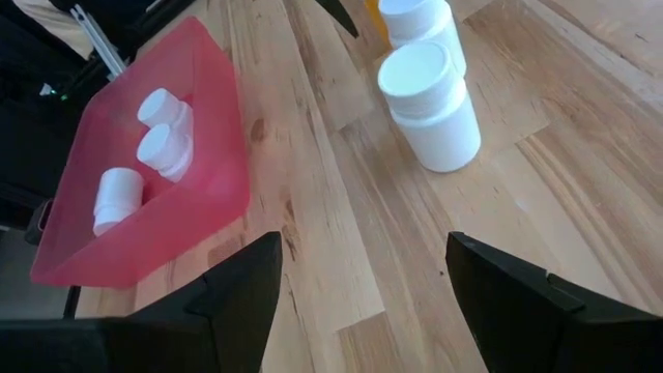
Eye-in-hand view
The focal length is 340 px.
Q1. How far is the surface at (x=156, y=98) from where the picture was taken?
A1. 0.294 metres.

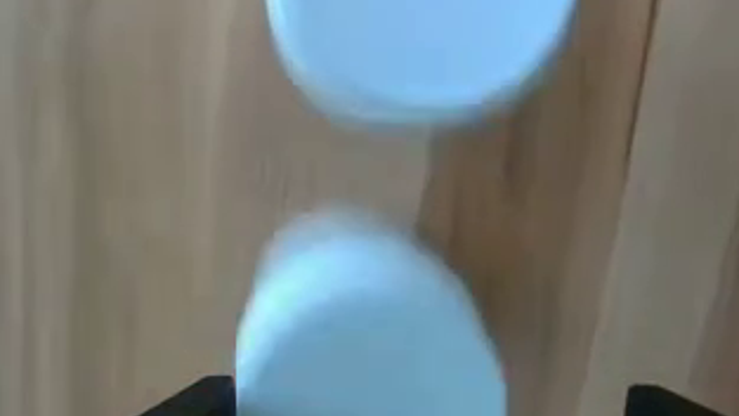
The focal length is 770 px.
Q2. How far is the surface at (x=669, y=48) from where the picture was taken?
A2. 0.167 metres.

